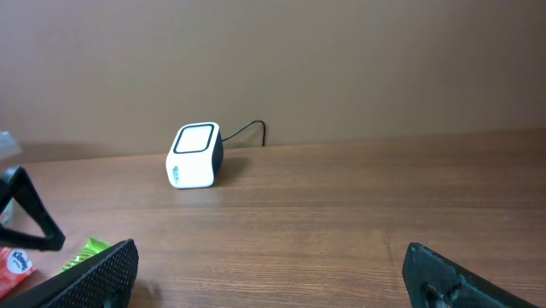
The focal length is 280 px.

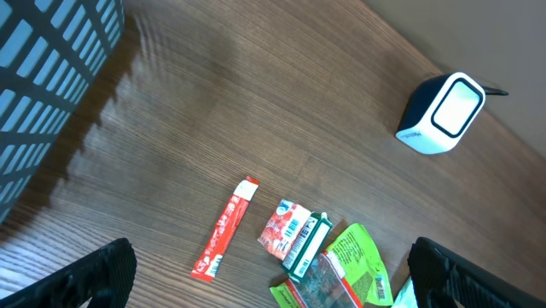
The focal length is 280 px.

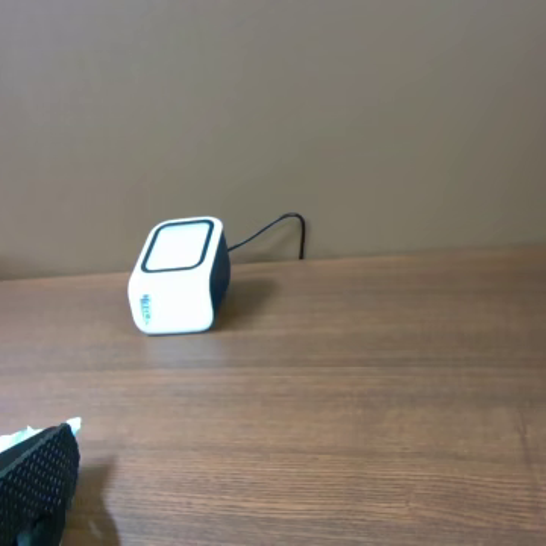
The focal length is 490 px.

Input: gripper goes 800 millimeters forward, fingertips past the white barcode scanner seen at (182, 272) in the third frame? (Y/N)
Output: Y
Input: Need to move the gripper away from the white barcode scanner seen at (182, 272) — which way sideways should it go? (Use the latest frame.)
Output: right
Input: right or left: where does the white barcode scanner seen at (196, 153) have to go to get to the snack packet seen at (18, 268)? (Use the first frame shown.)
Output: left
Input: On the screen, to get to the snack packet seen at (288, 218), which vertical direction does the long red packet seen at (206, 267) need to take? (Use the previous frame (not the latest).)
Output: up
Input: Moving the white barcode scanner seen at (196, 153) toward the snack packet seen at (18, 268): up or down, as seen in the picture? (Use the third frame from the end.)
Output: down
